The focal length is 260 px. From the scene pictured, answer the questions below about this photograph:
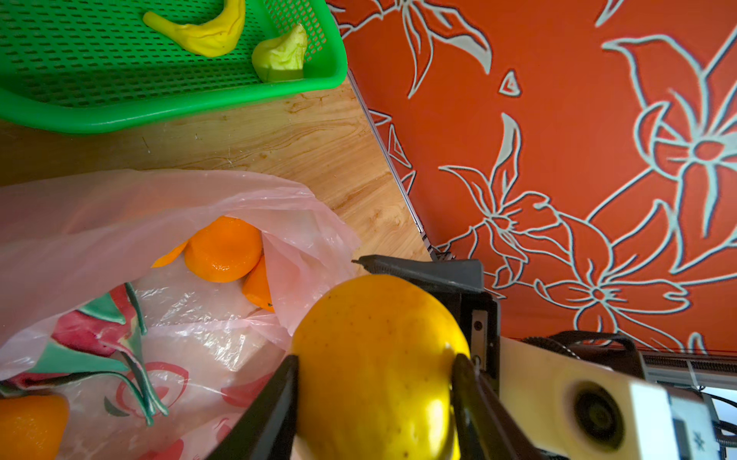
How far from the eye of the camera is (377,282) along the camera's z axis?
99 mm

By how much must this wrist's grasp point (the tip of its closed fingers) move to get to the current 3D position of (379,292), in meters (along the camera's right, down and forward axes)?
(0.003, -0.027, 0.000)

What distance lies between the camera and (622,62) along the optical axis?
37.7 cm

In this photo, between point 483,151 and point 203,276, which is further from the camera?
point 483,151

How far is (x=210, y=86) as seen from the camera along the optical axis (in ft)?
1.088

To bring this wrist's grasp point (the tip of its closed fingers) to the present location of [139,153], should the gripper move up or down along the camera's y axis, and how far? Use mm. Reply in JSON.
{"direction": "up", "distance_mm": 117}

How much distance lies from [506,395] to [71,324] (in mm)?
280

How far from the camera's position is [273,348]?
1.056ft

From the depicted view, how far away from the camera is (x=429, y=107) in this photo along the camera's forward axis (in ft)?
1.843

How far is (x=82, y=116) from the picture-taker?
0.589 ft

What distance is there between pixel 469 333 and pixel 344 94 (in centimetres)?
48.2

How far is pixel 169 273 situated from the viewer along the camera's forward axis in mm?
264

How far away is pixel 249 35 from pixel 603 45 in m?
0.528

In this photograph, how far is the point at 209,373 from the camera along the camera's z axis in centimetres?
27.1

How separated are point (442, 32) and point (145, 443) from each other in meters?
0.670

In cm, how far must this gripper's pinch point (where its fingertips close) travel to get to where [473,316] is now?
10.5

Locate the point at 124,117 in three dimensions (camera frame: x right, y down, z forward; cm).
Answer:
(-18.9, -7.3, 19.4)

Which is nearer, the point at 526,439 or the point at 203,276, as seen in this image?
the point at 526,439

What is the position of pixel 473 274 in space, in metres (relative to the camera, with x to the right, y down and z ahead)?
(0.062, 0.031, 0.162)

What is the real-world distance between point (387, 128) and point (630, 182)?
0.473 meters

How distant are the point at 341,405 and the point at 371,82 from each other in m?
0.642

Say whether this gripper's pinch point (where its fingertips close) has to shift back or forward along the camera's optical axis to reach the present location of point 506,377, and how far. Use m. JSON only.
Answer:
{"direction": "forward", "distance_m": 0.057}

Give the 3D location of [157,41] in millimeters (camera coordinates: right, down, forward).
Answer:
(-253, -195, 299)

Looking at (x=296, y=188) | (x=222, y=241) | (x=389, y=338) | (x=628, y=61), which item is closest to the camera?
(x=389, y=338)

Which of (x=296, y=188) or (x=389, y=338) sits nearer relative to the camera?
(x=389, y=338)

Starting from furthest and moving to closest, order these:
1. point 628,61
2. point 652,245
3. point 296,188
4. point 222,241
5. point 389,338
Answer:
point 652,245, point 628,61, point 222,241, point 296,188, point 389,338

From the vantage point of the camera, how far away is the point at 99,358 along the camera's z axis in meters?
0.186
